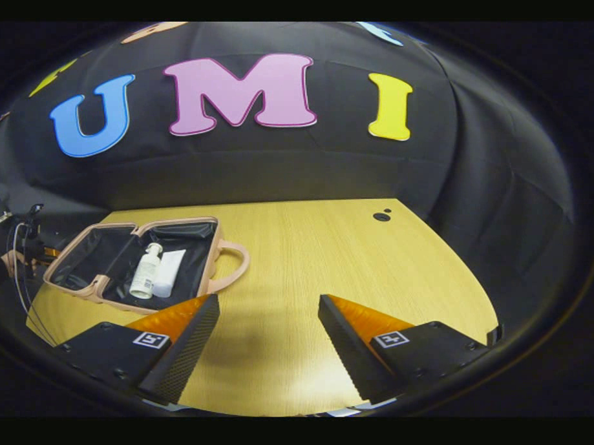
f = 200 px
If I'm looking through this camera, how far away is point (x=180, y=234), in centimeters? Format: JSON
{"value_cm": 43.8}

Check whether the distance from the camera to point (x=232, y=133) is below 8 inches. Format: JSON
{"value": false}

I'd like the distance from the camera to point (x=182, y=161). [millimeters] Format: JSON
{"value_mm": 453}

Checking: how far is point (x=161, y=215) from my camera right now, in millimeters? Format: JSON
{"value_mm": 542}

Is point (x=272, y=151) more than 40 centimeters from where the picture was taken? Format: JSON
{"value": true}

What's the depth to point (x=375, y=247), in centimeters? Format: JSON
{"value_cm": 46.9}

